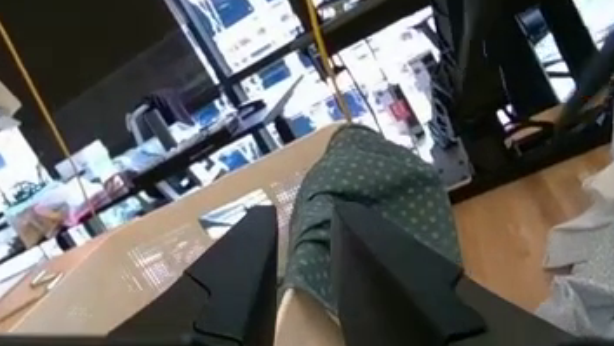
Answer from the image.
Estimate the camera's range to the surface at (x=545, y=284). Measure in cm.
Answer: 55.0 centimeters
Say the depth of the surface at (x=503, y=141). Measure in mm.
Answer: 748 millimeters
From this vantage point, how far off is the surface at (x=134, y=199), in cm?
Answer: 242.5 centimeters
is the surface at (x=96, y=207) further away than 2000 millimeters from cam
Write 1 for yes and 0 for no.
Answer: 1
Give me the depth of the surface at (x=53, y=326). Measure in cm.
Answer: 46.1 centimeters
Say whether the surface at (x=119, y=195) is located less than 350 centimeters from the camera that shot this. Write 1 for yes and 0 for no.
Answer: 1
